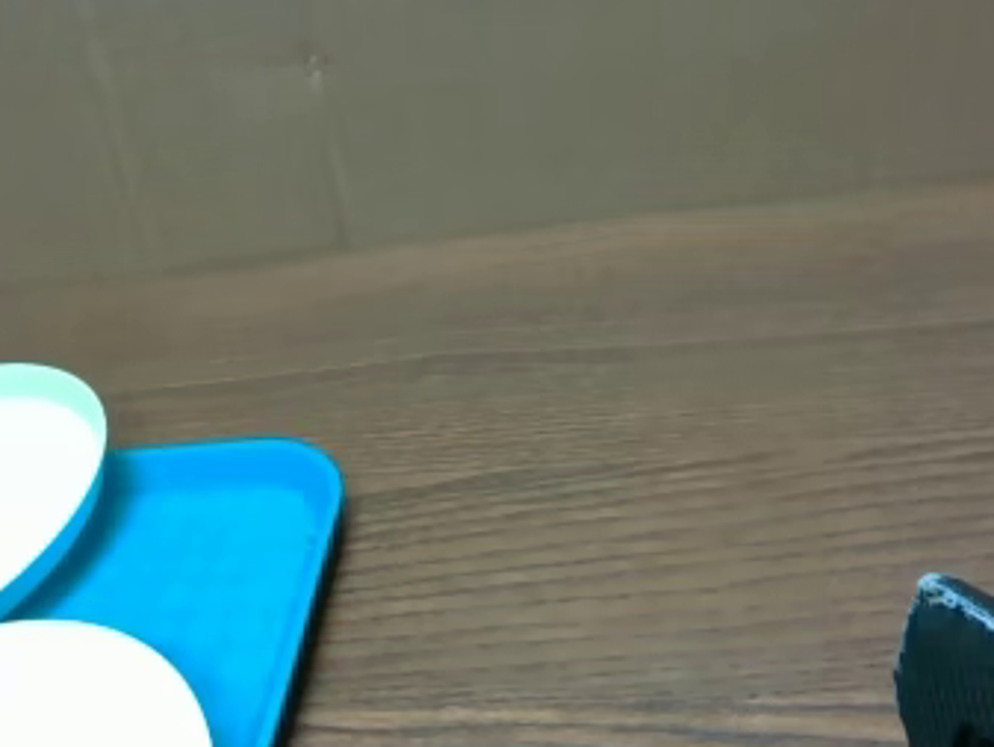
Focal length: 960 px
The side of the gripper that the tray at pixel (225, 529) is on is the left.
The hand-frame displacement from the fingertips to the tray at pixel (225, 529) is 9.1 cm left, 19.6 cm down and 25.1 cm forward.
